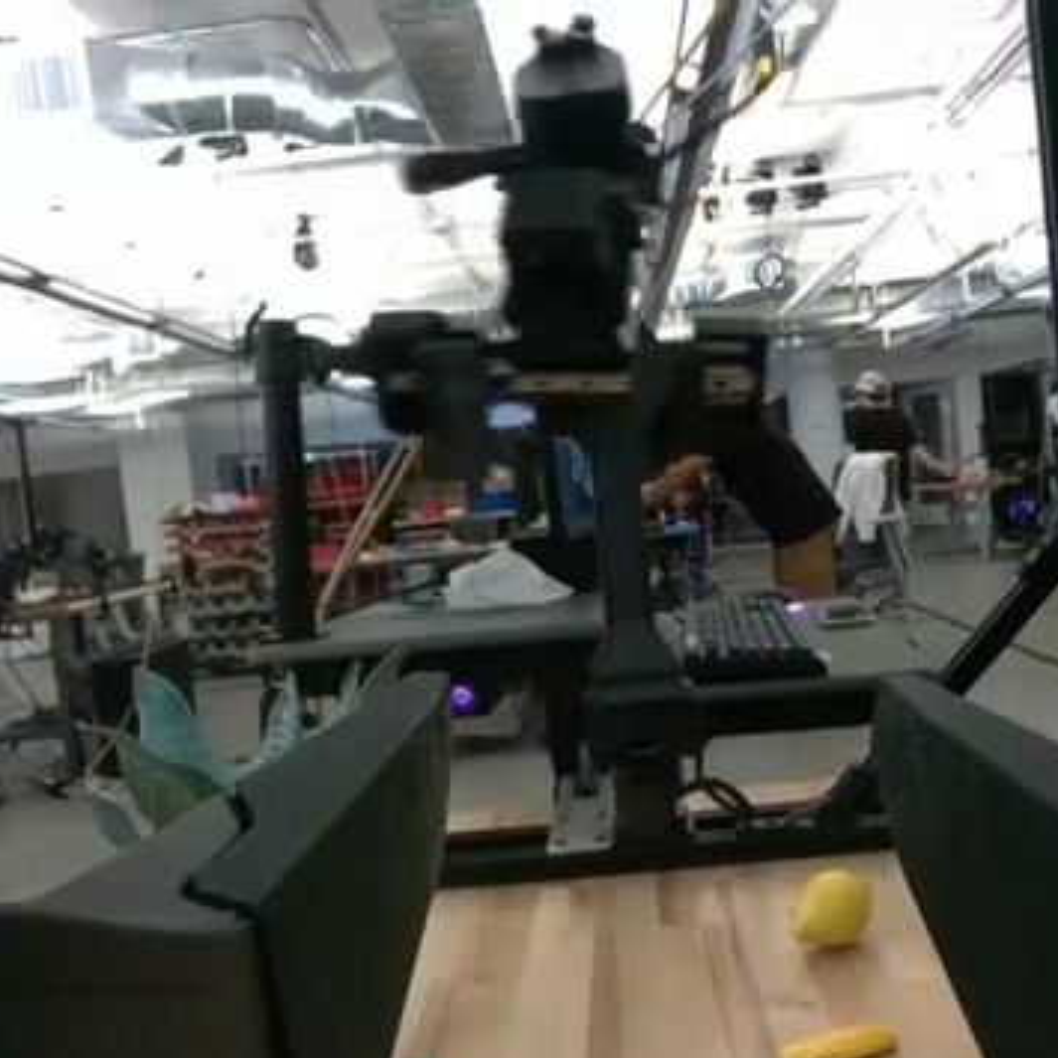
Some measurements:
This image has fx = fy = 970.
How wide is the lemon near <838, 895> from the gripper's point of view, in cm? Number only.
4.3
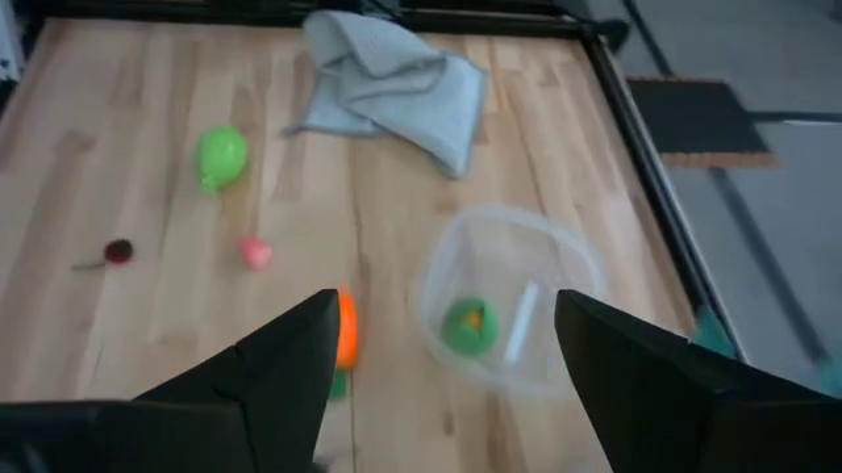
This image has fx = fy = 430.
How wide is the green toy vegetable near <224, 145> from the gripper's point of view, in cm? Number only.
4.5
